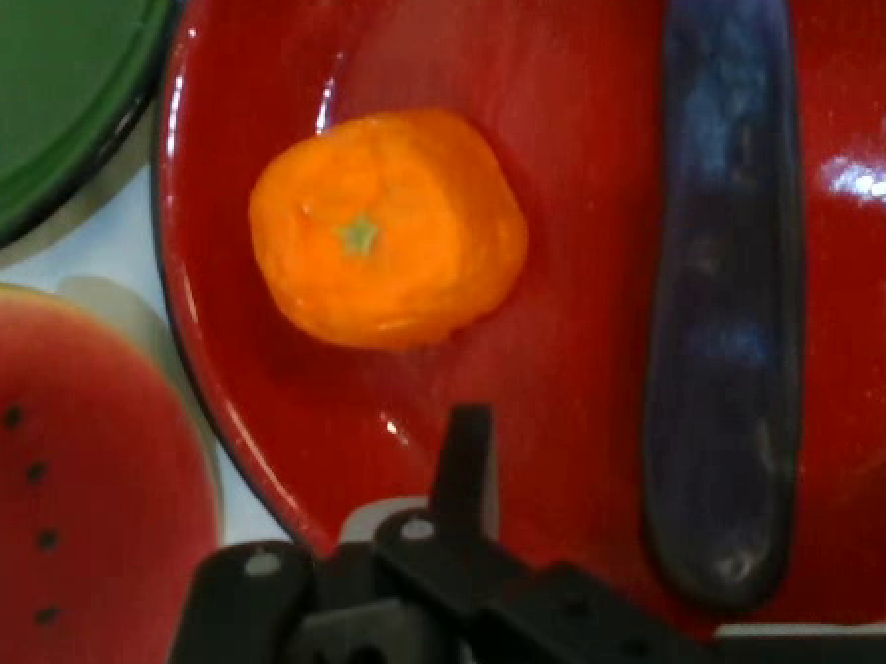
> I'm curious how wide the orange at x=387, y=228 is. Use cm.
6.6 cm
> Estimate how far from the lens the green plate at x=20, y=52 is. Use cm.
35.2 cm
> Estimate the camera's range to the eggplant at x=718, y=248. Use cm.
27.3 cm
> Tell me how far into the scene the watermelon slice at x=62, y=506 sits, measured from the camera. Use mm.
294 mm
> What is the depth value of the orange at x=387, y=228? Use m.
0.279 m
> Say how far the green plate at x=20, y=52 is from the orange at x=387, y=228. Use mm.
146 mm
